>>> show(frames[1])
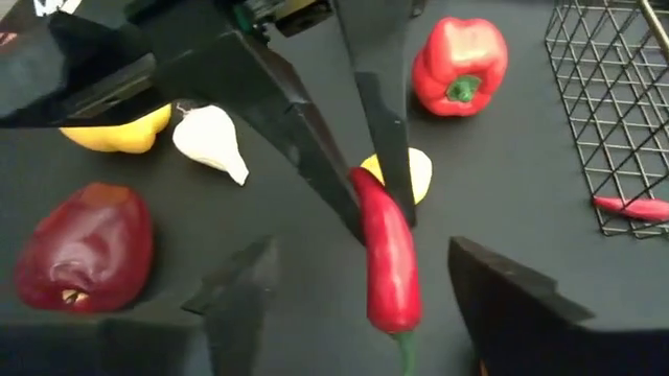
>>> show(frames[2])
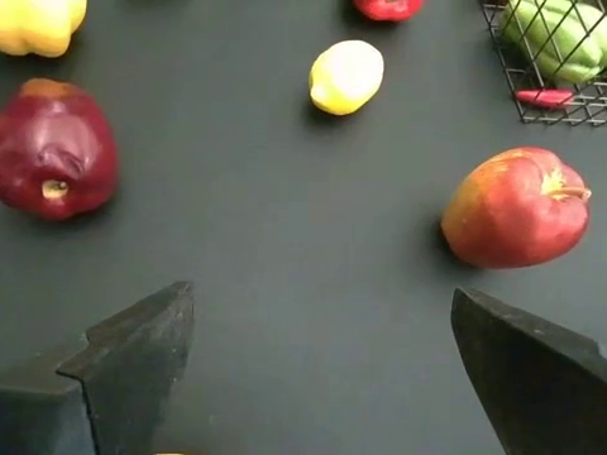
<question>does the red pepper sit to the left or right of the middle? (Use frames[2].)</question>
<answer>right</answer>
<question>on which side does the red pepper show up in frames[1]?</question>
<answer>right</answer>
